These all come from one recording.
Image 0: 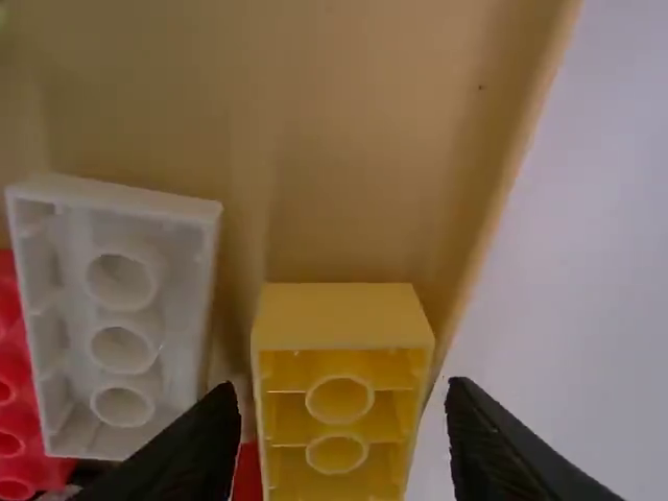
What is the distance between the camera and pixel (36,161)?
0.075 m
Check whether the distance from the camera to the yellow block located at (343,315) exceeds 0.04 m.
Yes
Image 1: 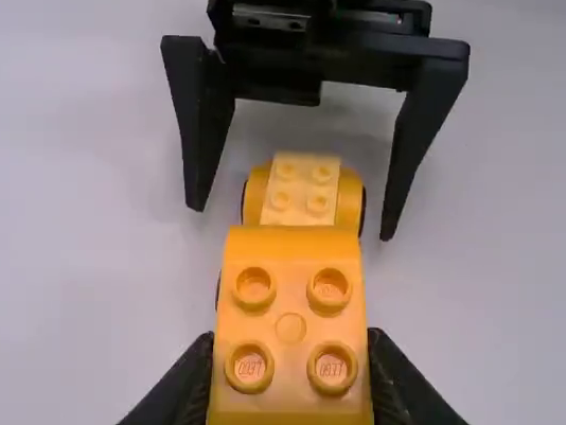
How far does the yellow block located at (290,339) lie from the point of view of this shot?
0.087 m
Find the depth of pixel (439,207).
0.224 m
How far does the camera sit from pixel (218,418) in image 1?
0.081 m
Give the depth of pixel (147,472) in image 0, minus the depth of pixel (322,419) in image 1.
-0.023 m
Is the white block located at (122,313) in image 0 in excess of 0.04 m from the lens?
Yes
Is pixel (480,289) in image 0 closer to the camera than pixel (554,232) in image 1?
Yes
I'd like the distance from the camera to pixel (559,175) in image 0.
0.087 m
